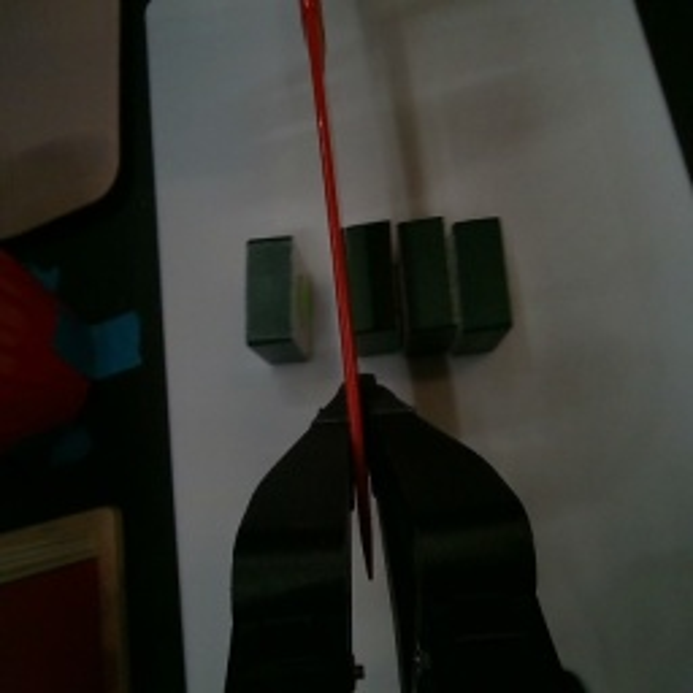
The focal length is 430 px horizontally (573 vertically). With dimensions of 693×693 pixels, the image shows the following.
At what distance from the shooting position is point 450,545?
71 mm

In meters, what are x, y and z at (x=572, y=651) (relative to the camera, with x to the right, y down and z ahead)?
(0.093, 0.093, 0.174)

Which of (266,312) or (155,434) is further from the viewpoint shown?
(155,434)

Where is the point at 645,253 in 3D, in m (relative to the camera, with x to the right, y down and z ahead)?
(0.135, -0.033, 0.190)

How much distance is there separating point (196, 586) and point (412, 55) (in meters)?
0.224

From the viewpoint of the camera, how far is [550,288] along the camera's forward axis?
19.4 centimetres

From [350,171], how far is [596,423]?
14.5 cm

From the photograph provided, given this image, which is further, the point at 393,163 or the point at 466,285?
the point at 393,163

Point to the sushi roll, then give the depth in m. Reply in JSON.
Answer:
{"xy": [407, 291], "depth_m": 0.167}

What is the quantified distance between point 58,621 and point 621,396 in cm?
26.4

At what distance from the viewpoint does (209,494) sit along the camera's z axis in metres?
0.202

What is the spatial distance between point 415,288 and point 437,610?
0.357ft

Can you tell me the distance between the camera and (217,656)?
19.1 centimetres

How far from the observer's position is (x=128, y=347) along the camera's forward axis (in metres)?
0.218

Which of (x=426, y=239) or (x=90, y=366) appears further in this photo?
(x=90, y=366)

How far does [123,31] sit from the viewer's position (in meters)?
0.248

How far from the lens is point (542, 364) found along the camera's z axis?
190 millimetres

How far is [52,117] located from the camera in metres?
0.246
